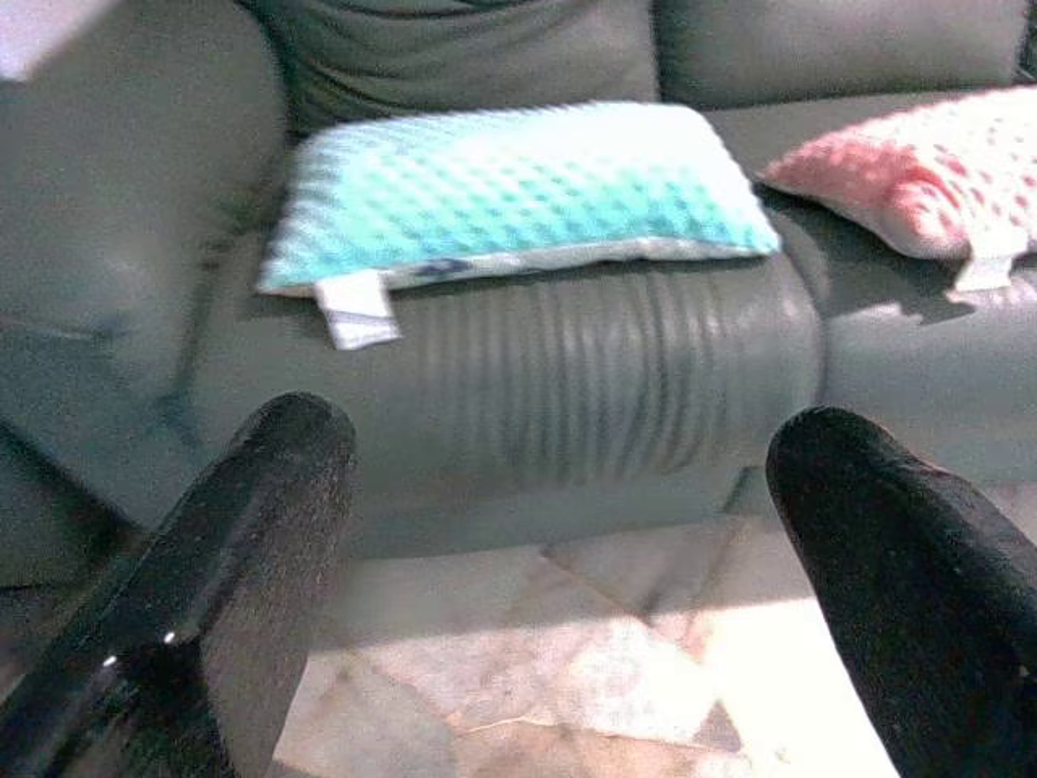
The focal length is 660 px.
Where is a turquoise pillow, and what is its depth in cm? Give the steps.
Position in the image: (511, 187)
Edges: (266, 256), (727, 151)
Span in pixels = sqrt((727 - 266)**2 + (256 - 151)**2) = 473 px
True span ~ 41.6 cm
Depth = focal length * true span / span in pixels = 660 * 41.6 / 473 = 58.0 cm
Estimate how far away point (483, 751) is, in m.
0.739
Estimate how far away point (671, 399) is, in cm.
55.5
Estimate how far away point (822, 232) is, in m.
0.629
